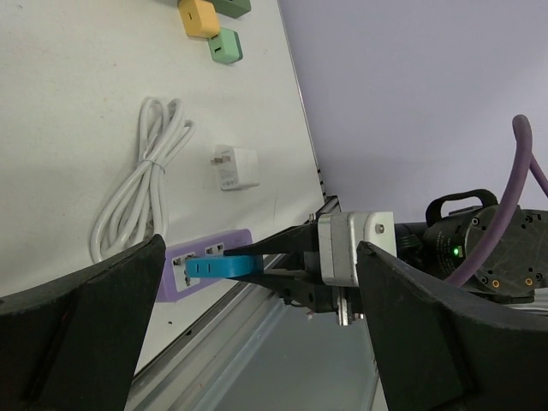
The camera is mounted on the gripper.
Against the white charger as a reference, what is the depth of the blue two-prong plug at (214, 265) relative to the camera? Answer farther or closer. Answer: Closer
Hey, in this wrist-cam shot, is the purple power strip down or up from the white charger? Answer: Down
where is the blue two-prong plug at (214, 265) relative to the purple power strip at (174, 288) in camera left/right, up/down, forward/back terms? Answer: 4.5 cm to the right, 2.9 cm up, 3.6 cm back
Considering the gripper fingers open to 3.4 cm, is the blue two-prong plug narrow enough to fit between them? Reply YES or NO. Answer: YES
